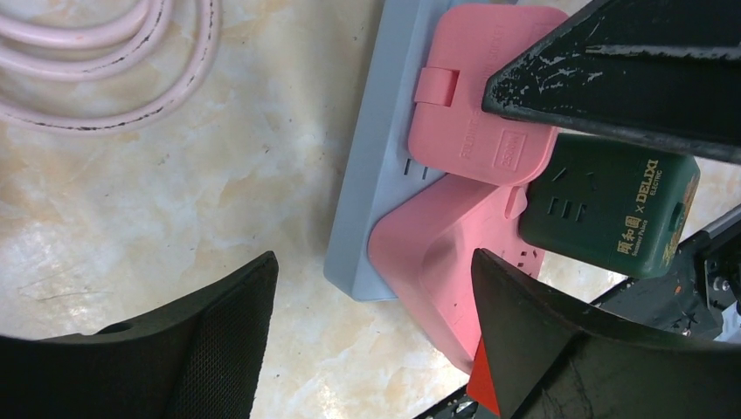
Prompt: In the picture, would the dark green socket cube near (x=612, y=210) be moved right or left to get to the strip near (x=376, y=175)?
A) left
B) right
Response: A) left

Prompt: gripper goes 0.57 inches forward, fingertips short of the strip near (x=376, y=175)?
A) Yes
B) No
Response: A) Yes

